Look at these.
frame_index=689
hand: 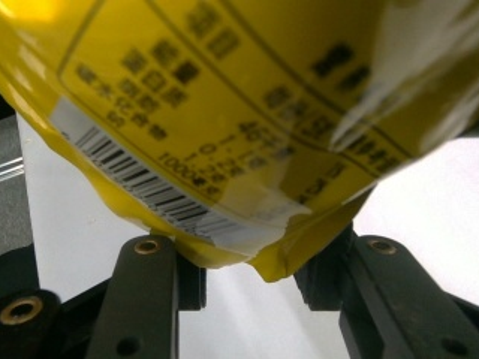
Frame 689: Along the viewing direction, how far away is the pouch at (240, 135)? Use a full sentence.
Seen from the camera, the pouch at (240, 135) lies at a depth of 1.7 inches.
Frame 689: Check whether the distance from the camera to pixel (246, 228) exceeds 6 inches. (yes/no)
no
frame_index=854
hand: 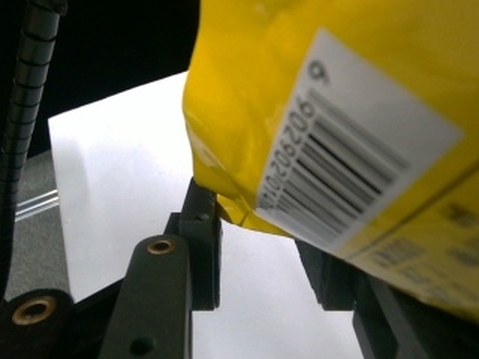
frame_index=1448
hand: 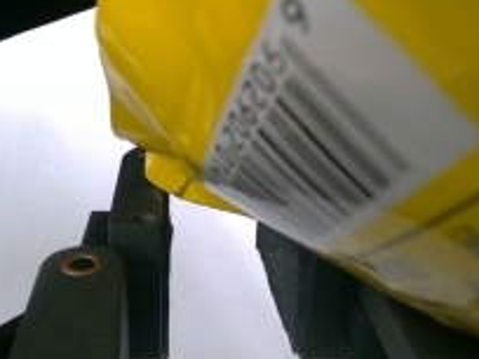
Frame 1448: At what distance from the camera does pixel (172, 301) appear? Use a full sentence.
Pixel (172, 301) lies at roughly 9.3 inches from the camera.
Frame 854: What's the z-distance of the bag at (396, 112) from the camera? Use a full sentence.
The bag at (396, 112) appears at a camera distance of 1.9 inches.
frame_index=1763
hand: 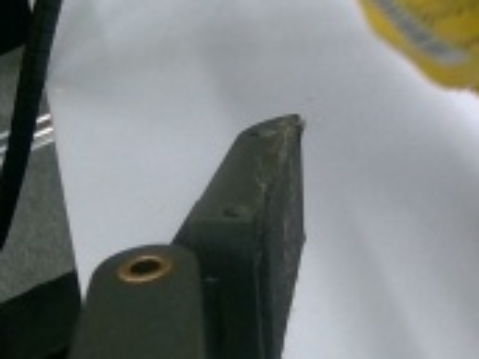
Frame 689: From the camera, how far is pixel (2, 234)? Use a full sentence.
Judging by eye, pixel (2, 234) is 35.5 inches from the camera.
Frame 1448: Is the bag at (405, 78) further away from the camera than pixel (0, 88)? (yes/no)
no
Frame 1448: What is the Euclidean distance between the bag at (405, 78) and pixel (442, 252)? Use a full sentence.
In the real scene, the bag at (405, 78) and pixel (442, 252) are separated by 1.1 inches, point to point.
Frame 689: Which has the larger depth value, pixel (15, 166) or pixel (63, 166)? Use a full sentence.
In terms of distance to the camera, between pixel (15, 166) and pixel (63, 166) the larger belongs to pixel (15, 166).
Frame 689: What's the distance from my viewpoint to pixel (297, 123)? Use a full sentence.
Relative to the camera, pixel (297, 123) sits at a depth of 1.6 inches.
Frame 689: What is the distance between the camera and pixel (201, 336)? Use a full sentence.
Measured from the camera, pixel (201, 336) is 5.7 inches away.
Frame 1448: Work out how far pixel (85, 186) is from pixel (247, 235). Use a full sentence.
Measured in 3D, the distance from pixel (85, 186) to pixel (247, 235) is 3.7 inches.
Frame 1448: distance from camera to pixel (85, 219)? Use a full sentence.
Along the camera's viewing axis, pixel (85, 219) is 10.5 inches out.
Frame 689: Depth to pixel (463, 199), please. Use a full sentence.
The distance from the camera to pixel (463, 199) is 7.4 inches.
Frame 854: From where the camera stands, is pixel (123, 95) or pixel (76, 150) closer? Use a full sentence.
Between pixel (123, 95) and pixel (76, 150), the lens is nearest to pixel (76, 150).
